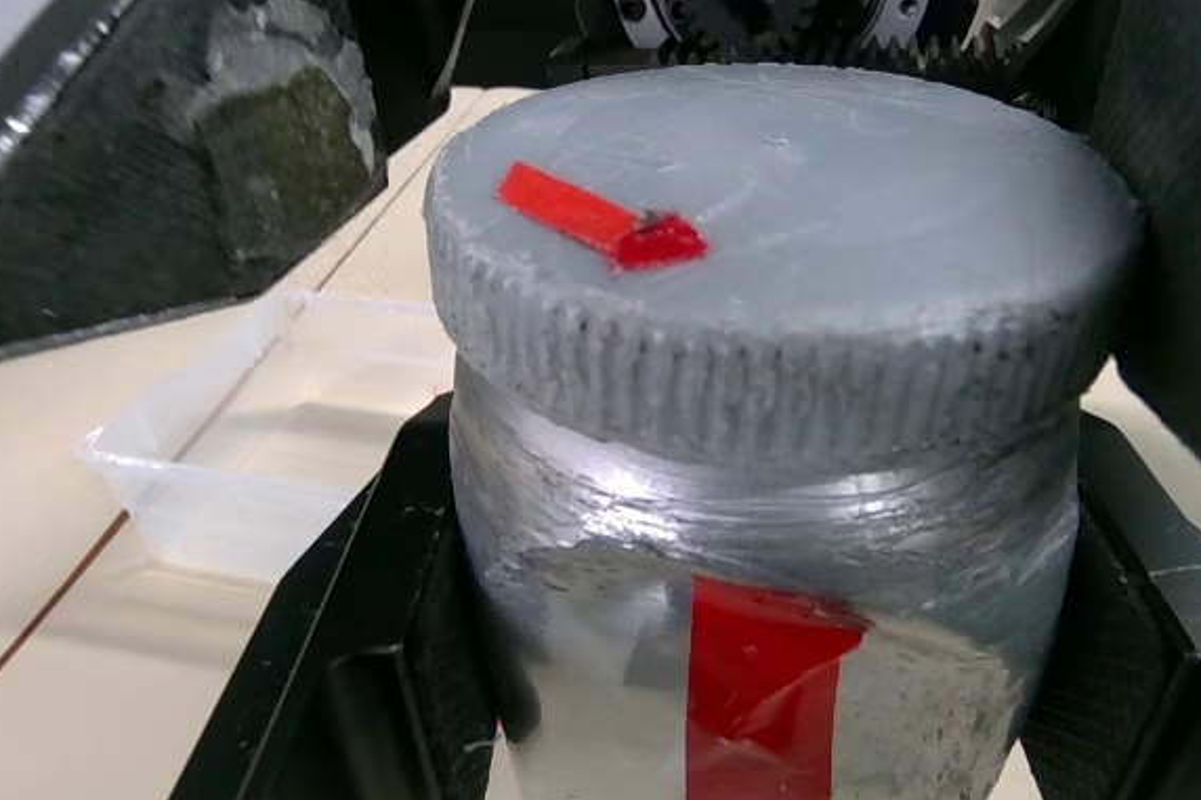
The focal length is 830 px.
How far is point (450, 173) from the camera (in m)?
0.061
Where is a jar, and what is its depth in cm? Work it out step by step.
Location: (773, 672)
Edge pixels: (454, 452), (1073, 452)
Apparent size = 1073 - 454 = 619 px
Actual size ≈ 4.6 cm
Depth = focal length * actual size / apparent size = 830 * 4.6 / 619 = 6.2 cm
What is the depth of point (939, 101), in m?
0.069
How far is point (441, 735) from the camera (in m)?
0.066
